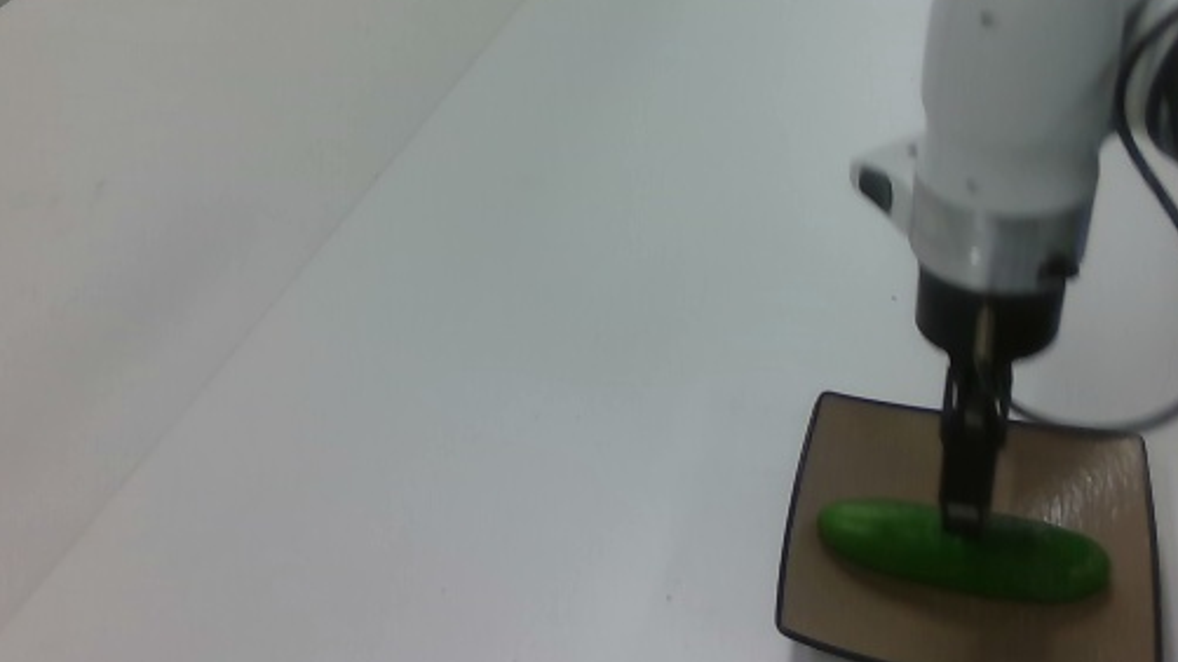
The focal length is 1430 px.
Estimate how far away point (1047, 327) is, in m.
0.734
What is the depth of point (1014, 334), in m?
0.728
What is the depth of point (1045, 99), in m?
0.640
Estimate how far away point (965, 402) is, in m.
0.755
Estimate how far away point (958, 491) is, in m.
0.758
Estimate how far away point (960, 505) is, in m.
0.752
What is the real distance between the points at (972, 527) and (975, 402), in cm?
8.0
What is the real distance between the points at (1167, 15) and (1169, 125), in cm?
5.0
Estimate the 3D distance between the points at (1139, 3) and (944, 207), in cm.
13.0
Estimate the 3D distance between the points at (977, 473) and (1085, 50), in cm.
23.2
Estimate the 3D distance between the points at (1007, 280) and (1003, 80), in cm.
11.1
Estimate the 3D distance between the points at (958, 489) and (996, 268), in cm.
13.5
